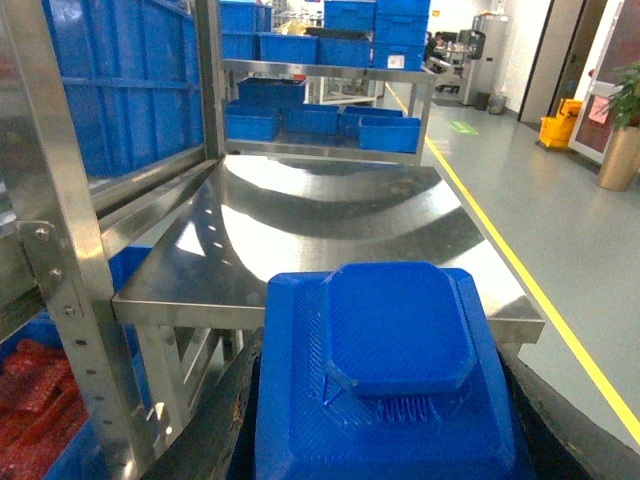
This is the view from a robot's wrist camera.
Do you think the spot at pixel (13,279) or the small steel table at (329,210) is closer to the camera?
the spot at pixel (13,279)
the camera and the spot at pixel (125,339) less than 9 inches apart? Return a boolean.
false
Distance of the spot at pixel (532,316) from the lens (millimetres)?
512 millimetres
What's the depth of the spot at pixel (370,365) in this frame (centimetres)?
6.5 centimetres
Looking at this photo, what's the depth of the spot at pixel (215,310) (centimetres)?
50.0 centimetres
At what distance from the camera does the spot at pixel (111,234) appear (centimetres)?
50.7 centimetres
